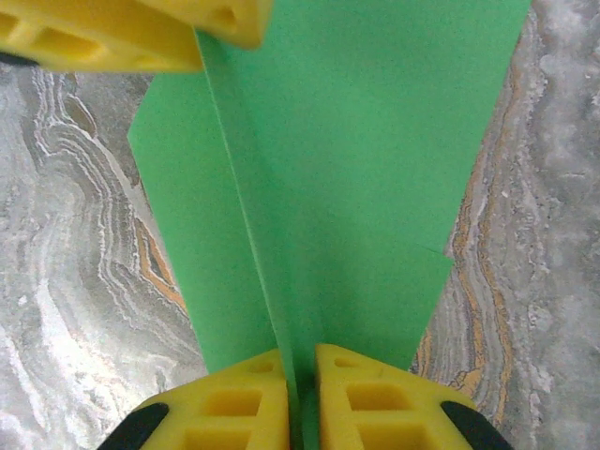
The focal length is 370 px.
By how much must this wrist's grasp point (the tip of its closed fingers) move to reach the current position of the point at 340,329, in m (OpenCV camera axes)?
(0.009, -0.008, 0.003)

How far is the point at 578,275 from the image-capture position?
0.10 meters

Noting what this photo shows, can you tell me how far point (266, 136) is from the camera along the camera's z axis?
4.18 inches

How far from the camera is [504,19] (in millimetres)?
110

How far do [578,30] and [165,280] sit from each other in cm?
14.3

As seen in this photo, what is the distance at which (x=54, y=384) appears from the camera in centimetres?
9.9

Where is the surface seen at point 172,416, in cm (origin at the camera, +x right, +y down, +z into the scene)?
(-2.1, 3.2, 6.0)

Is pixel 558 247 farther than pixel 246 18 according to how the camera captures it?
Yes

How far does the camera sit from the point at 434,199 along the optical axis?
0.10 m

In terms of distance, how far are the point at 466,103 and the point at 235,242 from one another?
0.08 meters

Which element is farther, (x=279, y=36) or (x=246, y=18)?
(x=279, y=36)

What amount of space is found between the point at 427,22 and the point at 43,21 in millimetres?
99

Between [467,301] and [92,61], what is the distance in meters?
0.11

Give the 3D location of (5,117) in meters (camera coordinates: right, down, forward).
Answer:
(-0.092, -0.034, 0.113)

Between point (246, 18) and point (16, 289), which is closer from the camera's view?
point (246, 18)

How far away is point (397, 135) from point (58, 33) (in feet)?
0.27

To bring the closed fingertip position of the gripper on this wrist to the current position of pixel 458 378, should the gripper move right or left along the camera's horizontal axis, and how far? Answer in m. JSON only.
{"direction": "right", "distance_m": 0.040}

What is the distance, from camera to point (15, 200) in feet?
0.35

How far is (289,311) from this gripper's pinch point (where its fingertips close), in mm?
14

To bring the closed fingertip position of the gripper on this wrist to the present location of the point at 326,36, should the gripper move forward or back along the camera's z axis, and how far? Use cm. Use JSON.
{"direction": "forward", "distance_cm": 1.7}

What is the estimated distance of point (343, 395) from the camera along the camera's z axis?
0.216ft

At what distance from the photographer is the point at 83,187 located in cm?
10.8

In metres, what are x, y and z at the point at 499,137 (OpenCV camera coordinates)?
(0.057, -0.025, 0.105)

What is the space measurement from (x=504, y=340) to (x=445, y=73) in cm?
7.7

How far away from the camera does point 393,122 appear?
0.10m
